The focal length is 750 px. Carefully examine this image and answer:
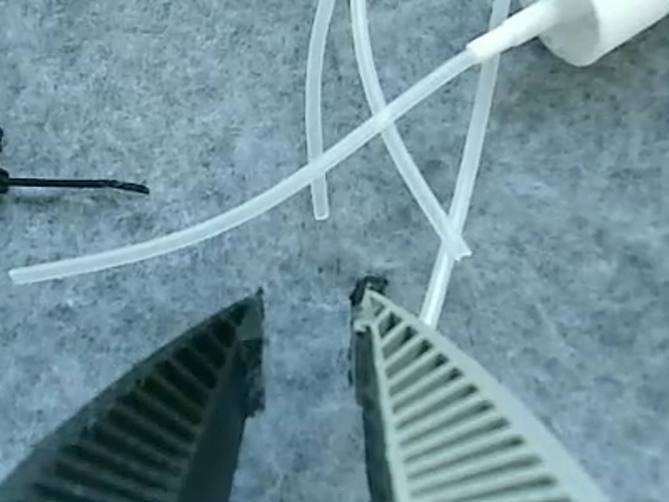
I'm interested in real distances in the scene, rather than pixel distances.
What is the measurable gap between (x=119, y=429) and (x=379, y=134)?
0.078m

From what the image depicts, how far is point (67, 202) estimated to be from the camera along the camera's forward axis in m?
0.154

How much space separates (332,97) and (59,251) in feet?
0.211

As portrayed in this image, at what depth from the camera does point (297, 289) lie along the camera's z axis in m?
0.144

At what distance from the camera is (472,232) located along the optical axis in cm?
14.1

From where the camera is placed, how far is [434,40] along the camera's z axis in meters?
0.149

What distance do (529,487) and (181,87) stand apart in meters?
0.106

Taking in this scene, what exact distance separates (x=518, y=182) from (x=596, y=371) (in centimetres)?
3.6

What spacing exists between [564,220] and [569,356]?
0.024 metres

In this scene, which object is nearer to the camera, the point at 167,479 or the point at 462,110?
the point at 167,479

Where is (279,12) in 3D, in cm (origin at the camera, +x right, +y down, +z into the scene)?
(-1.1, -5.0, 15.5)

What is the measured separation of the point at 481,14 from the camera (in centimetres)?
14.9

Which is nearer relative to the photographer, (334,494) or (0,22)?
(334,494)

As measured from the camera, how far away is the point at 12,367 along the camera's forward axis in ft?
0.488

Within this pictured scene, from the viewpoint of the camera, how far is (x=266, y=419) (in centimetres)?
14.0

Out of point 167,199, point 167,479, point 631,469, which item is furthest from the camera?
point 167,199

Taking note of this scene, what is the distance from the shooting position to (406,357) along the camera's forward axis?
0.365 ft

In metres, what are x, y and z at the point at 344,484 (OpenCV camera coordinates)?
(0.002, 0.041, 0.136)

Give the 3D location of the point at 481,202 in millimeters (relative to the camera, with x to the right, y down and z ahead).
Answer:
(27, -9, 142)

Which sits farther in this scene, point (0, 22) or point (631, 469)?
point (0, 22)

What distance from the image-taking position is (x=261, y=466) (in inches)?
5.46

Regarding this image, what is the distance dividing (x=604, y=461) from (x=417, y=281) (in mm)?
43

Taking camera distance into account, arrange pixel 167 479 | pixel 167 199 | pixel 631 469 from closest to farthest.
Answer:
pixel 167 479
pixel 631 469
pixel 167 199
